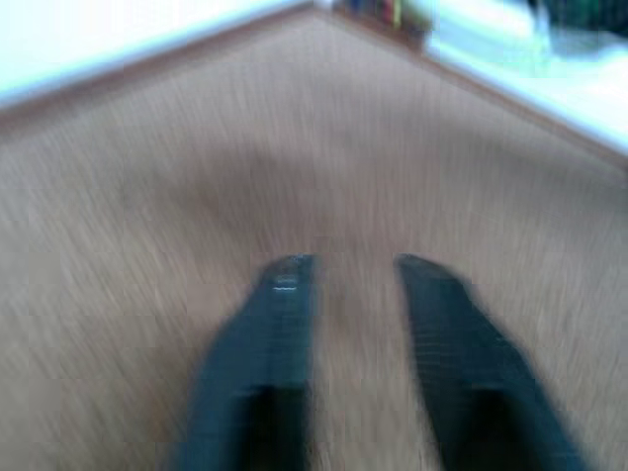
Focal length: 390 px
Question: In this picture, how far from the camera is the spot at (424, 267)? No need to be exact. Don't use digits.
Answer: ten centimetres

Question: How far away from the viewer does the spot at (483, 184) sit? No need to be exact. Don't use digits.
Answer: twenty-one centimetres

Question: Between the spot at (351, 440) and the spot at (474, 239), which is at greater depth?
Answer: the spot at (474, 239)

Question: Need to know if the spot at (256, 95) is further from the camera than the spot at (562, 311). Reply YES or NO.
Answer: YES

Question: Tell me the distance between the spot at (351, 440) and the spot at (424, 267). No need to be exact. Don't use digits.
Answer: five centimetres

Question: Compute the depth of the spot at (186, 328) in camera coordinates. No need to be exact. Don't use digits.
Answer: thirteen centimetres

